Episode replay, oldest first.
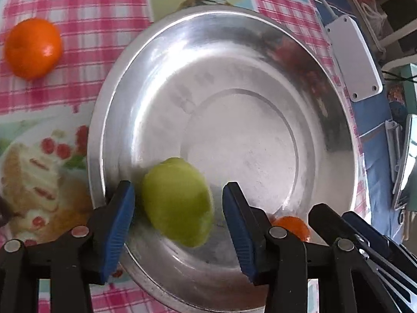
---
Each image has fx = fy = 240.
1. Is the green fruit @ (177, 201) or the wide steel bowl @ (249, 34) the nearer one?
The green fruit.
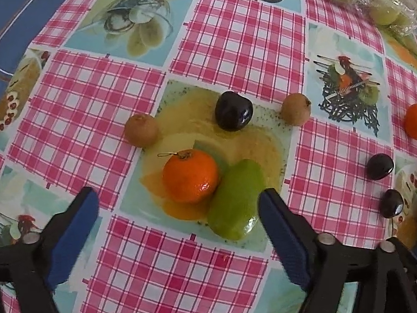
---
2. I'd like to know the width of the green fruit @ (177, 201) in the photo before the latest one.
Roughly 1.5 inches.
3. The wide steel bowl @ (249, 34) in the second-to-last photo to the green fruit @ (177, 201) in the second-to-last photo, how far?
Roughly 5.6 inches.
